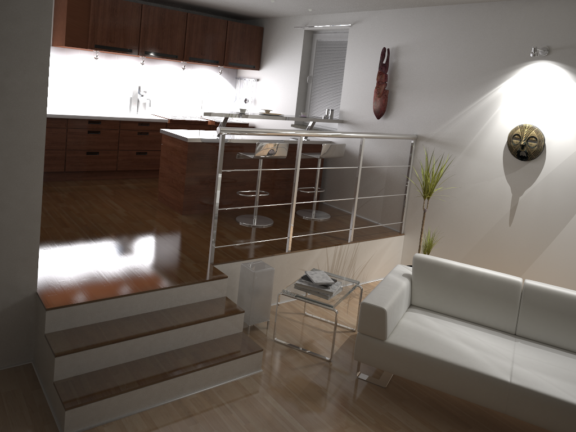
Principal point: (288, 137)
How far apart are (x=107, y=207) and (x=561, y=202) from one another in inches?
163

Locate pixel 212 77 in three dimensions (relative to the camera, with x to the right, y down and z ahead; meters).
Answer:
(-1.16, -0.92, 7.56)

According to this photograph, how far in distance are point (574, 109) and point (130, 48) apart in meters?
4.83

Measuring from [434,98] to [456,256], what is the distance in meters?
1.54

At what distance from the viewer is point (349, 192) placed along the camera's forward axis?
19.1 feet

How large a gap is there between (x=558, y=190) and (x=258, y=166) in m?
2.68

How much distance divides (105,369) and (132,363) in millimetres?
153

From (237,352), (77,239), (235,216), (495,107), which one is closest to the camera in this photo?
(237,352)

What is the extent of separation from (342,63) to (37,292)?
14.0 ft

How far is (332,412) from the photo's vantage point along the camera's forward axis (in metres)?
2.87

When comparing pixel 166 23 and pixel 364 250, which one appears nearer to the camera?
pixel 364 250

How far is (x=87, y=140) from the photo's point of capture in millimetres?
5944

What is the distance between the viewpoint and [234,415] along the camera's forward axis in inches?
108

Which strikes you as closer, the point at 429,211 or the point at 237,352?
the point at 237,352

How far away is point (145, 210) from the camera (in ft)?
16.5

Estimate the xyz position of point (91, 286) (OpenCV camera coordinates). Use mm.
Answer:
(-1257, 955, 3149)

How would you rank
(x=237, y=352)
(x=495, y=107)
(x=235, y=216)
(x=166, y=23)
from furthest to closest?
1. (x=166, y=23)
2. (x=235, y=216)
3. (x=495, y=107)
4. (x=237, y=352)

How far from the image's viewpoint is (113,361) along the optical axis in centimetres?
284

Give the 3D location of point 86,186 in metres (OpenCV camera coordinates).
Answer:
(-2.35, 0.57, 5.73)

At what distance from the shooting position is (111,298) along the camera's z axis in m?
3.04

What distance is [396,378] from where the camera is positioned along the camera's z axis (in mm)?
3288

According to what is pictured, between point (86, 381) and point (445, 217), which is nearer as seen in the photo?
point (86, 381)

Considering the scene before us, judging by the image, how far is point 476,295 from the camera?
3344mm
